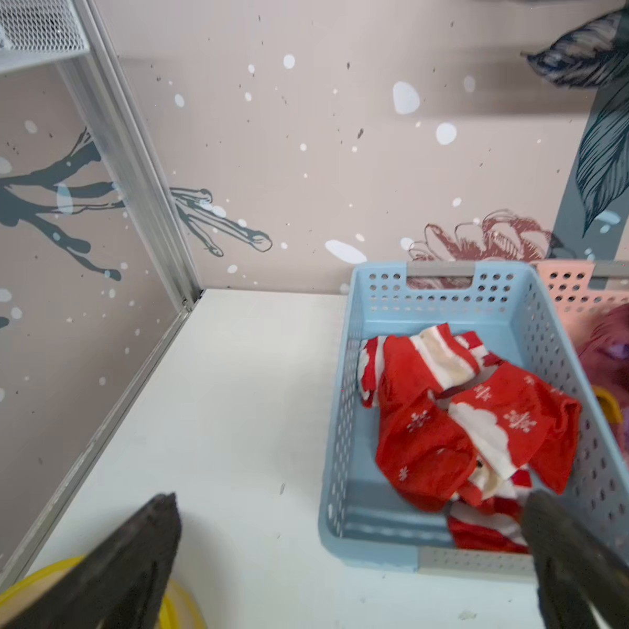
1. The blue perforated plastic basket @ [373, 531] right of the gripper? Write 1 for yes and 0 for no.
1
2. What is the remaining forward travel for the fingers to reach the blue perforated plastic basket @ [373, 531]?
About 12.6 cm, forward only.
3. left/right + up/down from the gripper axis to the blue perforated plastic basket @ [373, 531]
Move 2.4 cm right and 20.9 cm down.
